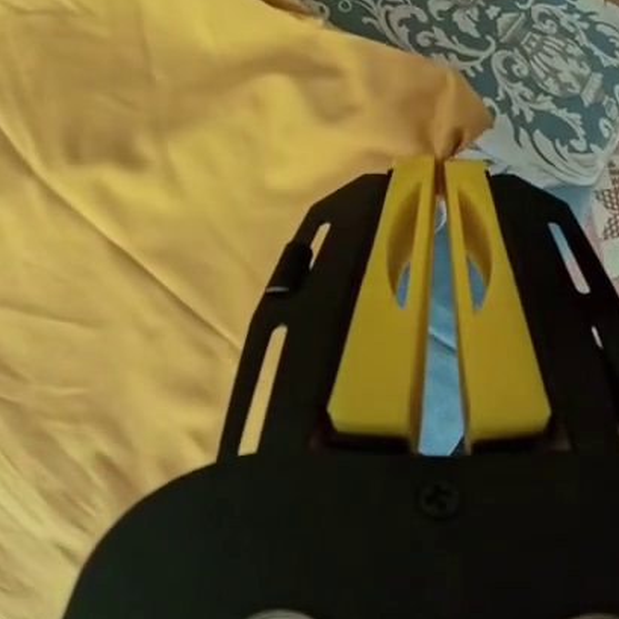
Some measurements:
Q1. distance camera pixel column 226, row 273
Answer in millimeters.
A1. About 338 millimeters

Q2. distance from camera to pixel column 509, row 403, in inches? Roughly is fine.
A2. About 3 inches

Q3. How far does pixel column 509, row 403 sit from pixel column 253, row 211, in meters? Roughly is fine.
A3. About 0.30 meters

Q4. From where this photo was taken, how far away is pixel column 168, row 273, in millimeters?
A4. About 335 millimeters

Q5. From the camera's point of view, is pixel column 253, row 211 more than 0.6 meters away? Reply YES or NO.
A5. NO

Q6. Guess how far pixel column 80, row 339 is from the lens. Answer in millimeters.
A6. About 330 millimeters

